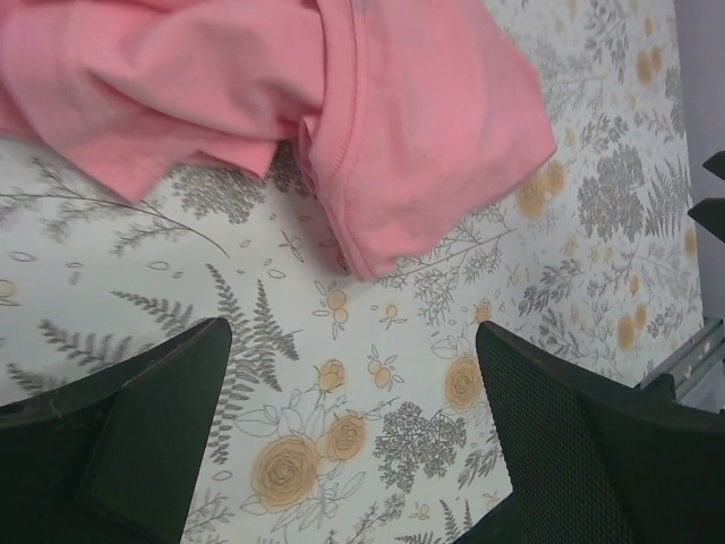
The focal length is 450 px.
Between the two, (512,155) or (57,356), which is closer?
(57,356)

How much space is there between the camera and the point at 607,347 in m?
0.453

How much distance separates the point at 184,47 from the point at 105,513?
0.515 feet

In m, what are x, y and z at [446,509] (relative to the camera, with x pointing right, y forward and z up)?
(0.067, 0.315, -0.166)

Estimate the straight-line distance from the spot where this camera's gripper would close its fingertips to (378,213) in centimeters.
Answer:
8.8

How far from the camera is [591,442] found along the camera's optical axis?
0.249 ft

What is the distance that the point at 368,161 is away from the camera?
21.2cm

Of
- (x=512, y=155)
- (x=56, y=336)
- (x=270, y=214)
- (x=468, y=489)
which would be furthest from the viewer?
(x=468, y=489)

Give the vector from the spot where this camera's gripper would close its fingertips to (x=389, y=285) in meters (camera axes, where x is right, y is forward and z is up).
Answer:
(0.024, 0.135, 0.012)

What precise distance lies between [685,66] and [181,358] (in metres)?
0.740

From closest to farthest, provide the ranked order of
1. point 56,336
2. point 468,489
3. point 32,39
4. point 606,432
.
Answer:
point 606,432 < point 32,39 < point 56,336 < point 468,489

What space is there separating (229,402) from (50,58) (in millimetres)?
162

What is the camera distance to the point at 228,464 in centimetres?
22.3

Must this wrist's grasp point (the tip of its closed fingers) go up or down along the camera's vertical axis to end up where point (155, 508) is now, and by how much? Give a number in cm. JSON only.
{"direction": "down", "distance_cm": 3.3}

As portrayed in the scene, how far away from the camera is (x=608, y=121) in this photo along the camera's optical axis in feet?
1.496

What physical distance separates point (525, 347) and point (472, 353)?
0.741ft

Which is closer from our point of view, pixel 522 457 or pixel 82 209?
pixel 522 457

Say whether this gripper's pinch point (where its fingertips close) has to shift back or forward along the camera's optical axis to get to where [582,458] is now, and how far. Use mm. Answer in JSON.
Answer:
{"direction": "back", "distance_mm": 70}

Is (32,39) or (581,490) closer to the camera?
(581,490)

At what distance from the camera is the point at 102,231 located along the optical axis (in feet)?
0.628

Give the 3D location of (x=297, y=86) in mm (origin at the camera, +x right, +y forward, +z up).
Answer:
(-24, 192, 82)

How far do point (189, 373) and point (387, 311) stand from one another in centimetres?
18.0

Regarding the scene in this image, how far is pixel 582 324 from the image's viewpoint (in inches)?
16.64

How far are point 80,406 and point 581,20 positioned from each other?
51.7 cm

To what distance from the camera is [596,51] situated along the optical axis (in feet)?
1.451

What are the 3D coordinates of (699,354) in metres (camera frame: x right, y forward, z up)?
(0.476, 0.604, -0.107)

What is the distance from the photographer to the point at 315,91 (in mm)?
196
